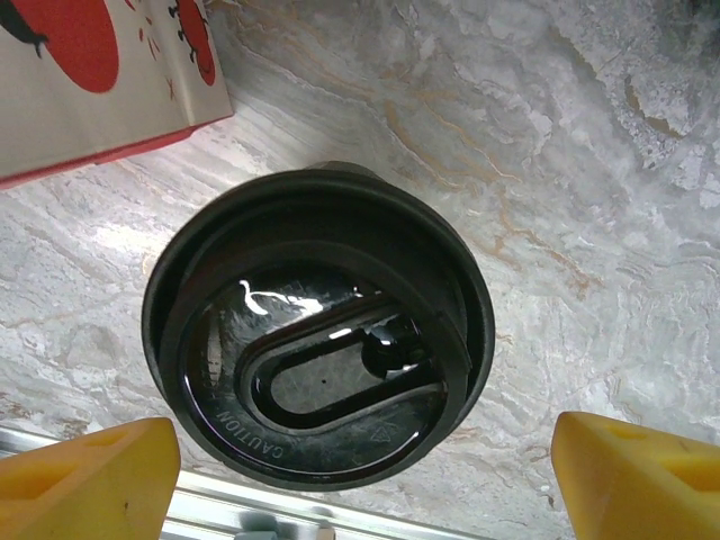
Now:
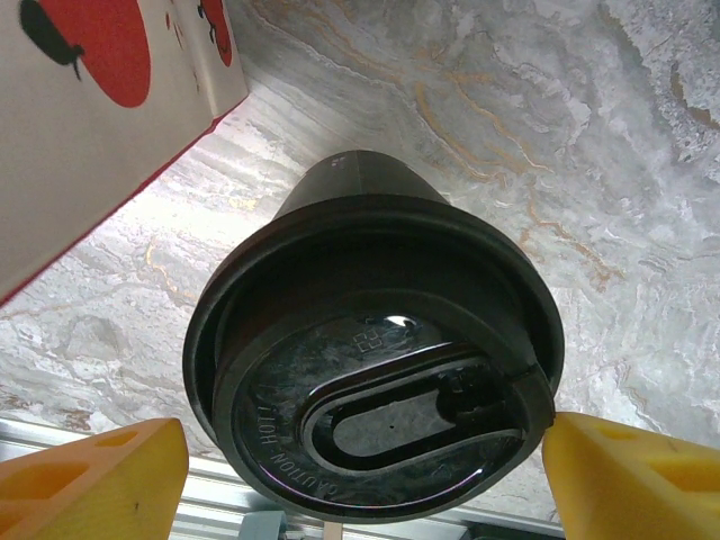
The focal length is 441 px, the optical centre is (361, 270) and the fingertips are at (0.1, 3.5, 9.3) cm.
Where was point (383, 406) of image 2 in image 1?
[313, 359]
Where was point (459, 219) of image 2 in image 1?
[378, 186]
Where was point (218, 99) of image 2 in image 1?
[196, 110]
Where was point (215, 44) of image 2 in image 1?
[196, 64]
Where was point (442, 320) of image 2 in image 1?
[356, 269]
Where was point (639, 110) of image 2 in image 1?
[599, 121]
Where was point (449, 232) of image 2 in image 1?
[370, 198]
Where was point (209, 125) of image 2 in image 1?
[183, 128]
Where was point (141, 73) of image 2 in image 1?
[107, 68]
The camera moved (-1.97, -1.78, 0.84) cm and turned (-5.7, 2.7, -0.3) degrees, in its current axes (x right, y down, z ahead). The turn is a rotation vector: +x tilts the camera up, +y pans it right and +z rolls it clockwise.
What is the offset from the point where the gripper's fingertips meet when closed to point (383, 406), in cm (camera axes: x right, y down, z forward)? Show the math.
In image 1: (313, 359)
Lens distortion: small
Corrected for the turn = (313, 359) rotated by (5.7, -2.7, 0.3) degrees = (292, 314)
Shift in y = 314 - 406 = -92 px
Pixels from centre = 314 - 270 = 44 px
Depth = (focal length * move down - pixels from centre * move ahead) / shift = (441 * (-1.78) - 44 * 0.84) / (-92) = (-784.98 - 36.96) / (-92) = -821.94 / (-92) = 8.9 cm
Right of the camera = (x - centre x) * depth / focal length = (383 - 361) * 8.9 / 441 = 0.4 cm
Down from the camera = (y - centre y) * depth / focal length = (406 - 270) * 8.9 / 441 = 2.7 cm
Offset = (right, down, depth) - fingertips = (0.4, 2.7, 8.9) - (0.1, 3.5, 9.3) = (0.3, -0.8, -0.4) cm
Would the fingertips close on that exact spot? yes
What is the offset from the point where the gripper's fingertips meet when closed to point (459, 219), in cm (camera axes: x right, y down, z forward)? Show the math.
In image 1: (378, 186)
Lens distortion: small
Corrected for the turn = (378, 186) rotated by (5.7, -2.7, 0.3) degrees = (358, 140)
Shift in x = 358 - 459 = -101 px
Pixels from centre = 358 - 361 = -3 px
Depth = (focal length * move right - pixels from centre * move ahead) / shift = (441 * (-1.97) - (-3) * 0.84) / (-101) = (-868.77 - (-2.52)) / (-101) = -866.25 / (-101) = 8.6 cm
Right of the camera = (x - centre x) * depth / focal length = (459 - 361) * 8.6 / 441 = 1.9 cm
Down from the camera = (y - centre y) * depth / focal length = (219 - 270) * 8.6 / 441 = -1.0 cm
Offset = (right, down, depth) - fingertips = (1.9, -1.0, 8.6) - (0.1, 3.5, 9.3) = (1.8, -4.5, -0.7) cm
Would the fingertips close on that exact spot? no
